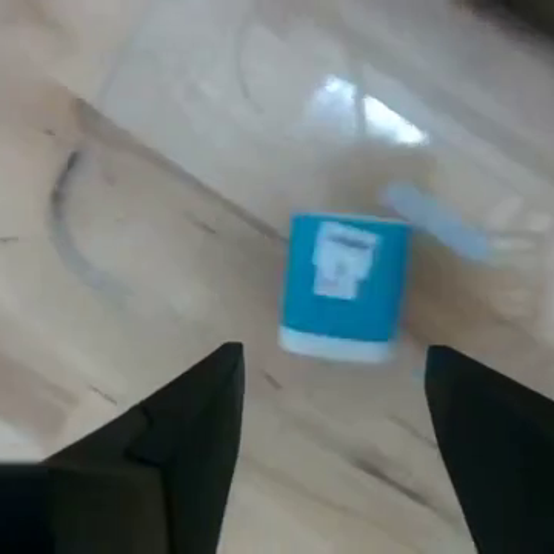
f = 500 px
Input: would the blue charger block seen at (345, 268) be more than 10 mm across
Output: yes
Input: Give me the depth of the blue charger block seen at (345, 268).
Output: 13.3 cm
